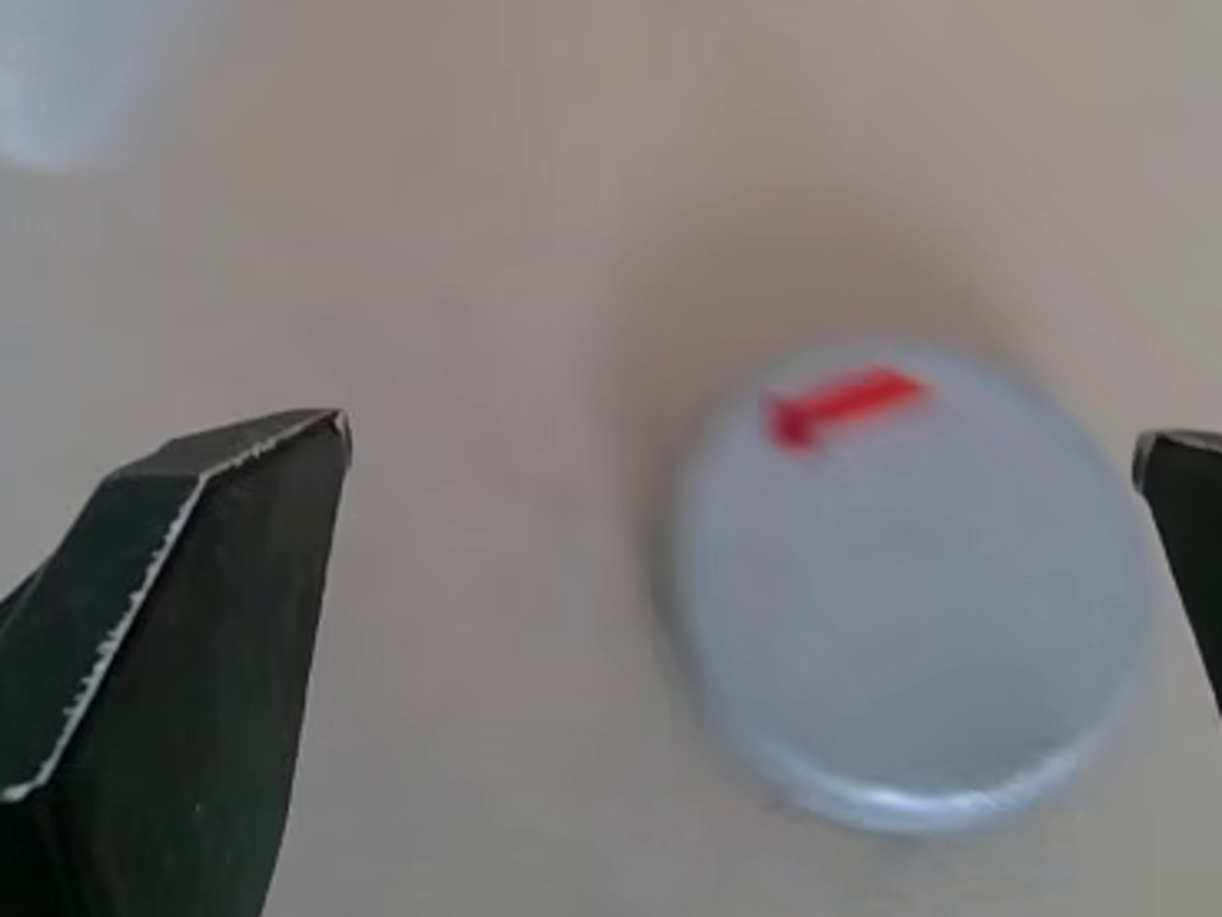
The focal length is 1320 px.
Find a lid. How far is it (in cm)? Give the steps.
Location: (911, 596)
Edge pixels: (913, 347), (913, 832)
Apparent size = 832 − 347 = 485 px
Physical size ≈ 5.8 cm
Distance = focal length × physical size / apparent size = 1320 × 5.8 / 485 = 15.8 cm
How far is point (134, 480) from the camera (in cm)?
7.5
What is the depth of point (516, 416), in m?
0.17
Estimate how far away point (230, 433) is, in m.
0.09
